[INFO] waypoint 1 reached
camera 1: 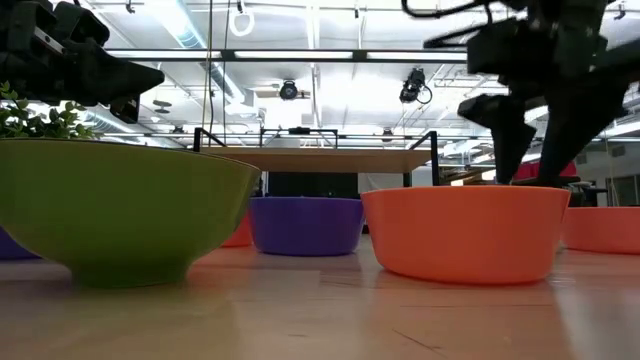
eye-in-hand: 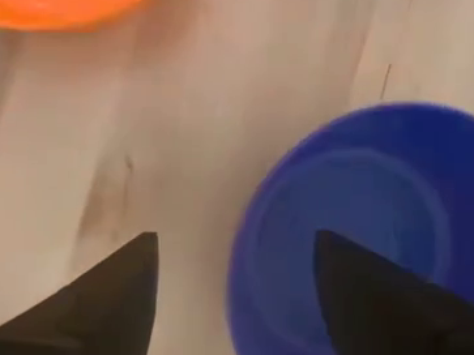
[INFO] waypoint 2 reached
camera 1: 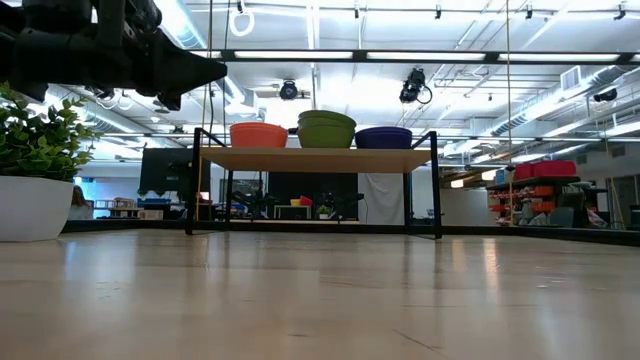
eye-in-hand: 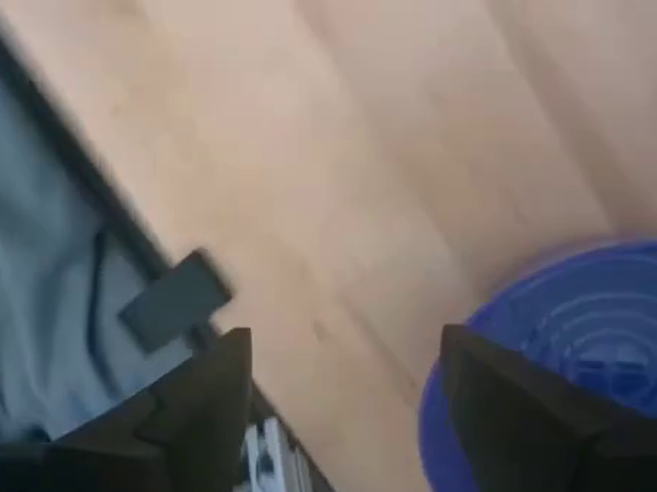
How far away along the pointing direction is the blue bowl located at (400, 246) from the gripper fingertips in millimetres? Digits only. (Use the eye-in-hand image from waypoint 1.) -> 52
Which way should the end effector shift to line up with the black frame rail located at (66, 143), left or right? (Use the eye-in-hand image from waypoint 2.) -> left
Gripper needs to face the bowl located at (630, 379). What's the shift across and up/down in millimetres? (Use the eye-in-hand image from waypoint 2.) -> right 95 / down 32
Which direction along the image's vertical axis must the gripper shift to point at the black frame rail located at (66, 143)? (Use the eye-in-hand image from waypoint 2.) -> up
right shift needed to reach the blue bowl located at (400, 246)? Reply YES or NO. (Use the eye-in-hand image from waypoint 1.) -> YES
